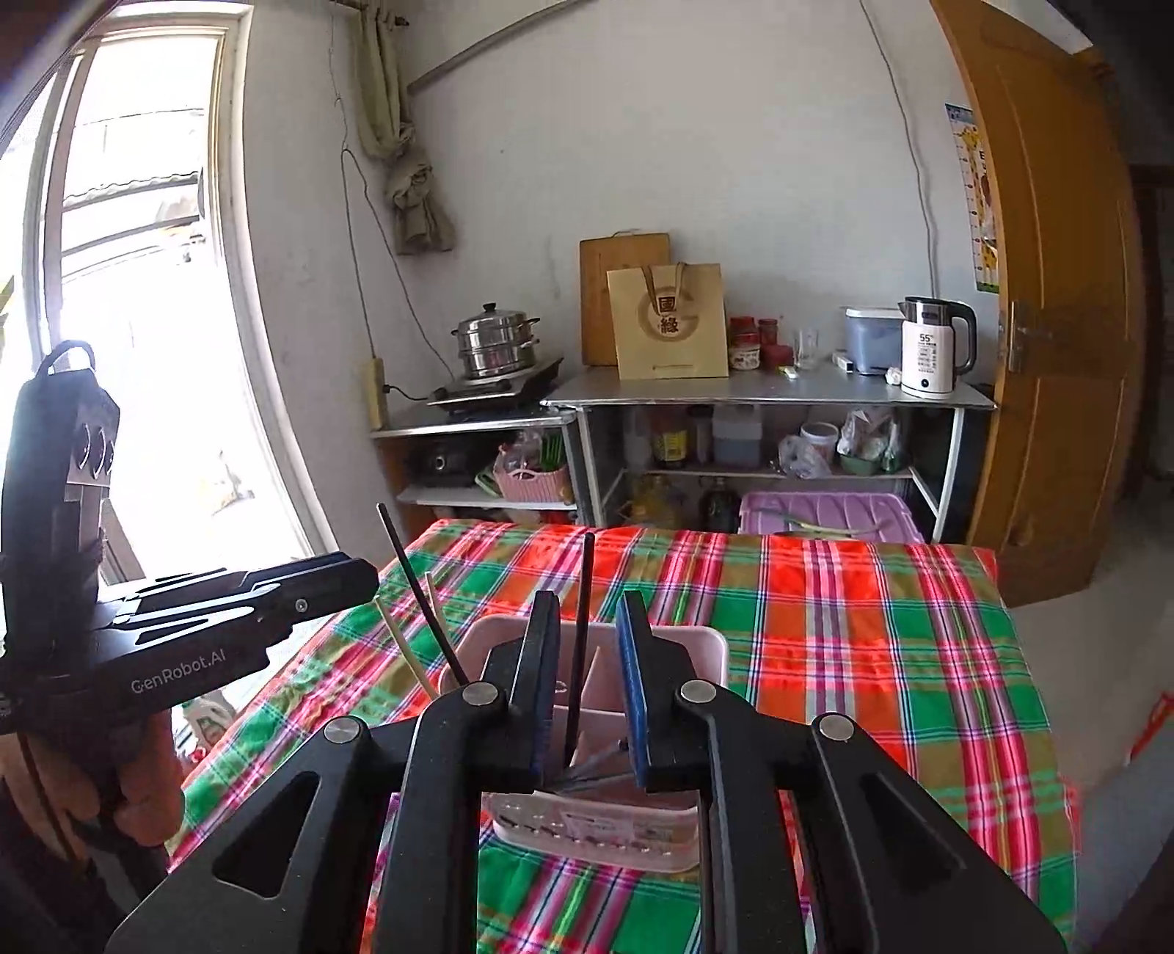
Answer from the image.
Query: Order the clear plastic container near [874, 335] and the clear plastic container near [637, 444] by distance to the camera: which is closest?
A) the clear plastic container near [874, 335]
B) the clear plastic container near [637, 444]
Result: A
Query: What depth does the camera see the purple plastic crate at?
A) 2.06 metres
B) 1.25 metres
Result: B
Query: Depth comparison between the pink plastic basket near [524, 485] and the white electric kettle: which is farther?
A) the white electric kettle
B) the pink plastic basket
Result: B
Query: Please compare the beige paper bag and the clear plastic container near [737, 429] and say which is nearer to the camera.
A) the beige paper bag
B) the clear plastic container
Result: A
